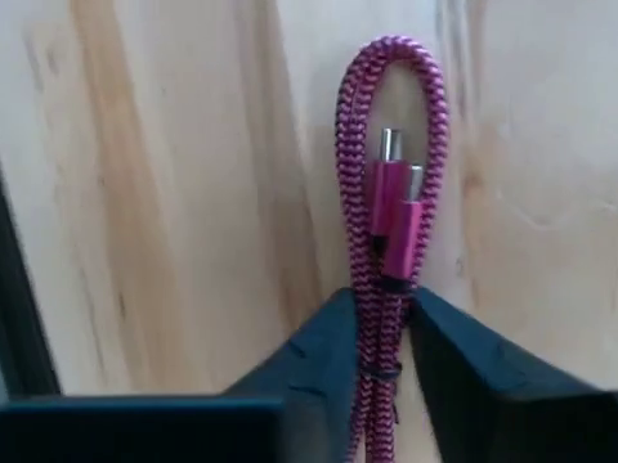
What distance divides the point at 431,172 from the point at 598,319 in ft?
0.161

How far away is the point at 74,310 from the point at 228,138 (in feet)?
0.212

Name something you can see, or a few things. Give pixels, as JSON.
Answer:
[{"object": "pink braided USB cable", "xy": [393, 142]}]

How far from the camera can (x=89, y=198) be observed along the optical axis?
0.105 meters

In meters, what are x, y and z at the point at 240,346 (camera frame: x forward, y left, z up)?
(0.103, 0.016, -0.028)

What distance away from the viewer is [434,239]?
8.5cm

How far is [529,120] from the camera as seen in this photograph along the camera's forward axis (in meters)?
0.076

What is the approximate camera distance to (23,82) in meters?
0.104

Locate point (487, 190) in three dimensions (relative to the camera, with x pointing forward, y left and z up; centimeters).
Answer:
(8.0, -3.5, 0.8)

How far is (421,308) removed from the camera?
89 mm

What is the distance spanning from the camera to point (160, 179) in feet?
0.321

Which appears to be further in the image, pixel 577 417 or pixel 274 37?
pixel 274 37

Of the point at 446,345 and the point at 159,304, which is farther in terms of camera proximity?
the point at 159,304

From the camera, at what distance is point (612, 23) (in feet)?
0.233

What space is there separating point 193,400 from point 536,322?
0.077 m

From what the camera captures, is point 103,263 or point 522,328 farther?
point 103,263

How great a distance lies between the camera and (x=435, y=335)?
8.0 cm

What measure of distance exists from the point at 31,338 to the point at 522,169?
0.438ft
